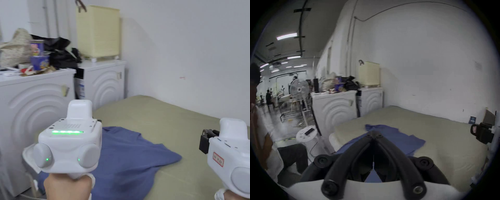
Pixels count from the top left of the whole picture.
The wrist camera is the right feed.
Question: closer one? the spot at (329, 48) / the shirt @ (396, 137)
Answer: shirt @ (396, 137)

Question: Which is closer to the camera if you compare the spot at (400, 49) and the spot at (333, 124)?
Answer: spot at (333, 124)

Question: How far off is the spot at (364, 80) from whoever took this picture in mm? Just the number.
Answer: 1289

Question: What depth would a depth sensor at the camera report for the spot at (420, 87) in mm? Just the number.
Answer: 1071

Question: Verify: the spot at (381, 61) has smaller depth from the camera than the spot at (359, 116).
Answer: Nope.

